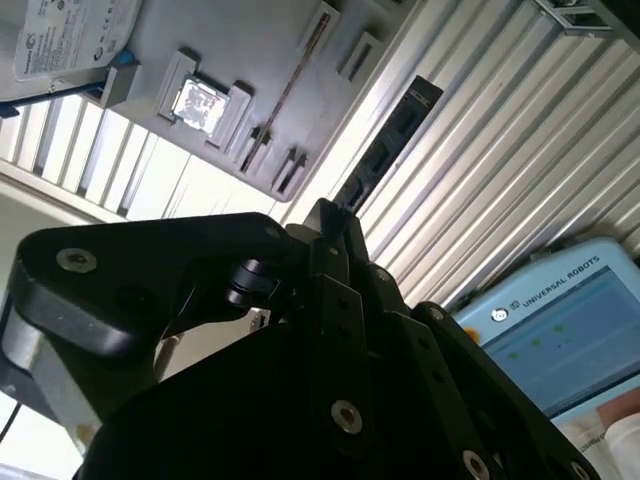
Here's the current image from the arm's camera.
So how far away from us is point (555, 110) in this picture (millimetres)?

330 millimetres

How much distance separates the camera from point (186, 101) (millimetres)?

310 millimetres

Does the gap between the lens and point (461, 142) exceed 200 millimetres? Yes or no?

Yes

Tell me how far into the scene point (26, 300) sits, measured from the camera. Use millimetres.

65 millimetres

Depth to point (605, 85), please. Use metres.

0.320 metres

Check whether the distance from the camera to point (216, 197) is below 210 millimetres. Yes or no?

No

